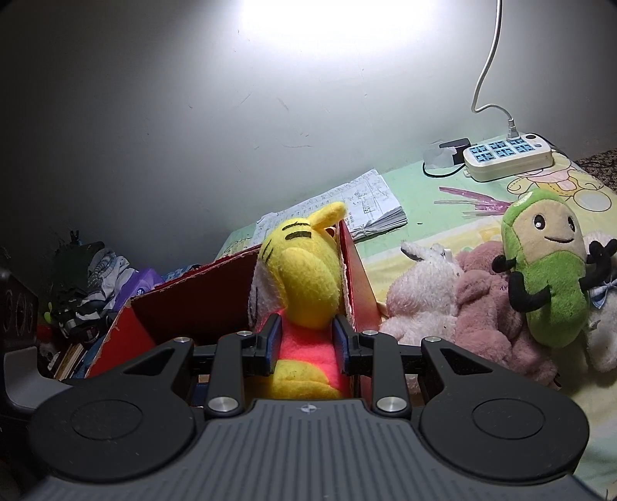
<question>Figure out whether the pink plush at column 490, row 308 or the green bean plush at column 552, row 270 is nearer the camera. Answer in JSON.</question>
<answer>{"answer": "green bean plush"}</answer>
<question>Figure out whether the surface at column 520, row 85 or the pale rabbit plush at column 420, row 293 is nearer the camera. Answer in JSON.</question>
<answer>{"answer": "pale rabbit plush at column 420, row 293"}</answer>
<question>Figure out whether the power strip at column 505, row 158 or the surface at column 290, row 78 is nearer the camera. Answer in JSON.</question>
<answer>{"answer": "power strip at column 505, row 158"}</answer>
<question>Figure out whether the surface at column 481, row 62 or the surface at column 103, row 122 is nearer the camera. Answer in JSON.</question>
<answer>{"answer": "surface at column 481, row 62"}</answer>
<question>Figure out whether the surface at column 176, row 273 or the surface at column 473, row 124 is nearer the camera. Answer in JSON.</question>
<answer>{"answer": "surface at column 473, row 124"}</answer>
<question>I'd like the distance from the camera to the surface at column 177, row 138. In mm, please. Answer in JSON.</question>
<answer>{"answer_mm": 599}</answer>
